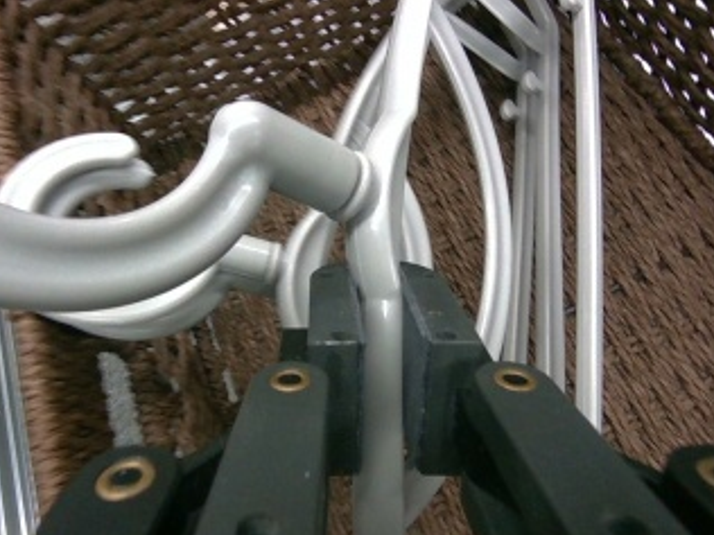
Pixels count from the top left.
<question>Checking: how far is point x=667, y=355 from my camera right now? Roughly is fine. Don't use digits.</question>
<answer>twenty centimetres</answer>
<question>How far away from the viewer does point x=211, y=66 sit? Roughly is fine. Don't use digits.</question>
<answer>twenty-five centimetres</answer>
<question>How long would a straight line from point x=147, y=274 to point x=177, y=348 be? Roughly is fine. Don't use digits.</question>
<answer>thirteen centimetres</answer>
